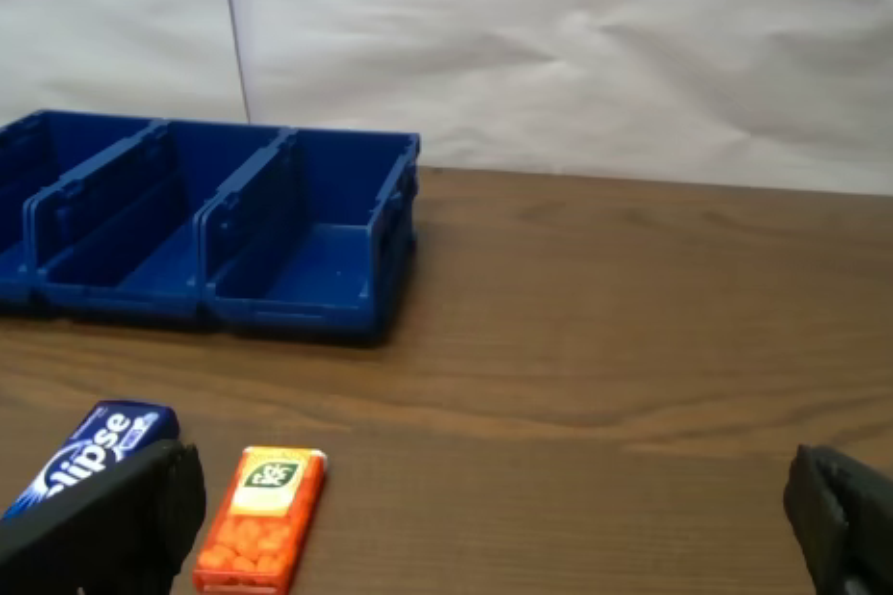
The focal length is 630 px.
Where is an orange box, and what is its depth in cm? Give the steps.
Position in the image: (260, 517)
Endpoints: (219, 508), (307, 536)
Apparent size = √((307 − 219)² + (536 − 508)²) = 92 px
Actual size ≈ 3.9 cm
Depth = focal length × actual size / apparent size = 630 × 3.9 / 92 = 26.7 cm
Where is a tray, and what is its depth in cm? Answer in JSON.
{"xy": [158, 218], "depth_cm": 46.2}
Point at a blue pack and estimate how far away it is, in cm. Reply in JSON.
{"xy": [87, 451], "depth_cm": 27.2}
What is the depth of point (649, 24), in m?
0.54
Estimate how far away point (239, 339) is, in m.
0.38
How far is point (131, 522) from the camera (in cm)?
7.8
